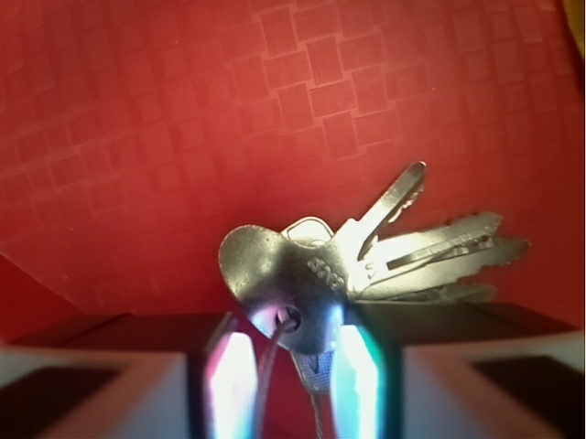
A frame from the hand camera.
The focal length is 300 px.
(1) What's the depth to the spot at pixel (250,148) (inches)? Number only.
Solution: 3.2
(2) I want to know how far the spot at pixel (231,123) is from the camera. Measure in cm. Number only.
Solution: 8.0
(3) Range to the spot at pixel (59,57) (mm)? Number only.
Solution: 75
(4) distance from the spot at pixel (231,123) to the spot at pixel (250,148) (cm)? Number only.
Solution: 0.8
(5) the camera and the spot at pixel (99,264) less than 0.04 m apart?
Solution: No
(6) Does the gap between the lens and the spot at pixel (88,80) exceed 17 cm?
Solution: No
